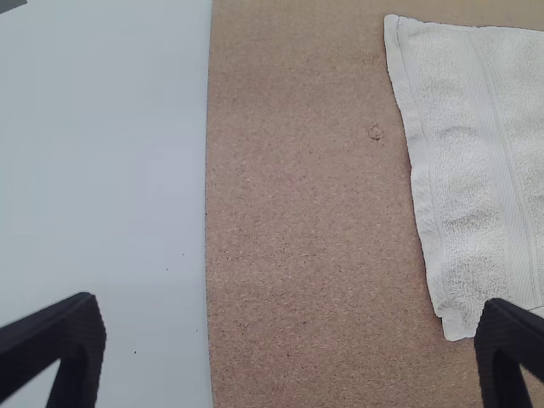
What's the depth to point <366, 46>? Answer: The distance between the camera and point <366, 46> comes out to 35.9 centimeters.
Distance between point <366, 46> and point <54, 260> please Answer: The real-world distance between point <366, 46> and point <54, 260> is approximately 29.5 centimeters.
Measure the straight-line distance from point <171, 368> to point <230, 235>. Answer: Going straight from point <171, 368> to point <230, 235> covers 9.6 centimeters.
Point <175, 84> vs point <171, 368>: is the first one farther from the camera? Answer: Yep.
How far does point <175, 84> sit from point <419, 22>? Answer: The estimated distance from point <175, 84> to point <419, 22> is 21.6 centimeters.
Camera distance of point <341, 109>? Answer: The distance from the camera to point <341, 109> is 33.6 centimeters.
